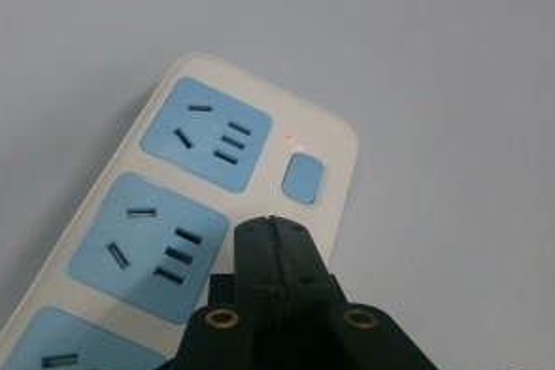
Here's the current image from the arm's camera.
Q1. Roughly how far is the blue switch seen at column 306, row 168 from the power strip seen at column 235, row 155 in the actual scene?
A1. Roughly 24 mm.

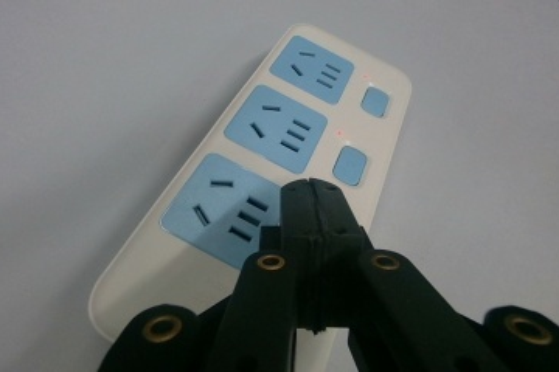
Q2. Roughly how far is the blue switch seen at column 350, row 161 from the power strip seen at column 309, row 123 in the actual scene?
A2. Roughly 23 mm.

